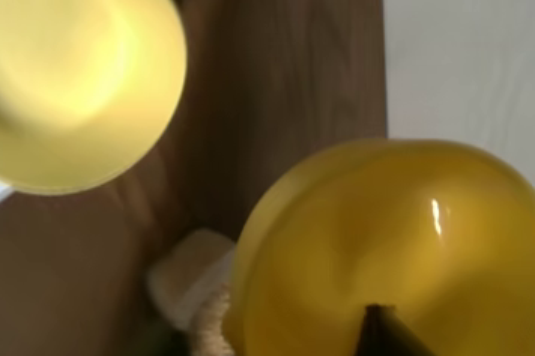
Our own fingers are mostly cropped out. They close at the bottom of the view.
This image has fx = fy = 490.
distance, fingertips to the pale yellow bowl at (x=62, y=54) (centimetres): 22
